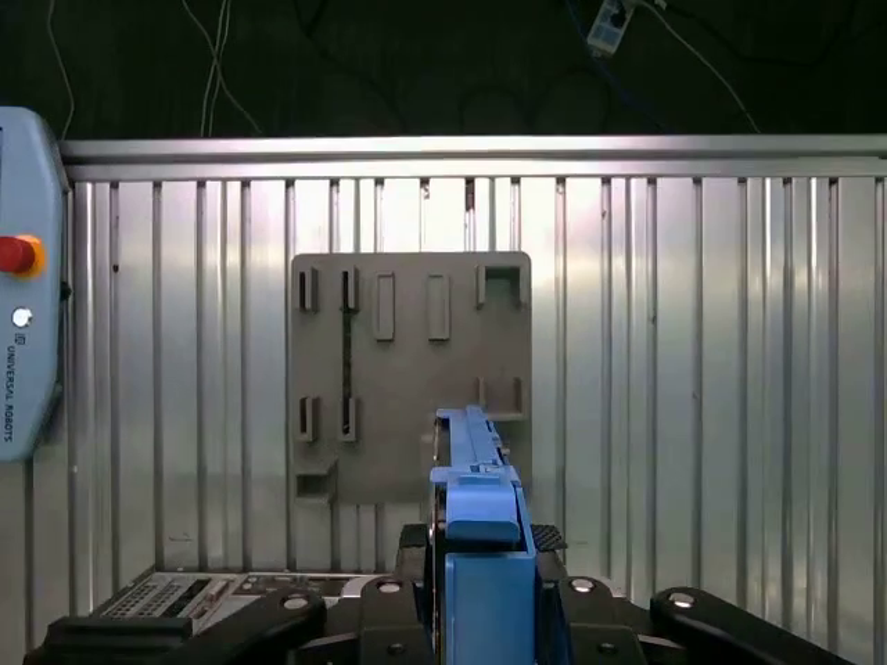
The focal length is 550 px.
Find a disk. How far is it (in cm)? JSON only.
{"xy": [477, 513], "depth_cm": 13.4}
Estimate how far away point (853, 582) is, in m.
0.480
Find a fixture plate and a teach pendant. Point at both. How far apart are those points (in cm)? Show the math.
Fixture plate: pixel (409, 374), depth ≈ 47.8 cm
Teach pendant: pixel (21, 279), depth ≈ 45.2 cm
Gap in the image plane ≈ 33.1 cm
Depth gap = 47.8 - 45.2 = 2.6 cm
Total distance = √(gap in the image plane² + depth gap²) = √(33.1² + 2.6²) = 33.2 cm
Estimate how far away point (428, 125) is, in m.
1.308
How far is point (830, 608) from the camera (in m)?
0.481
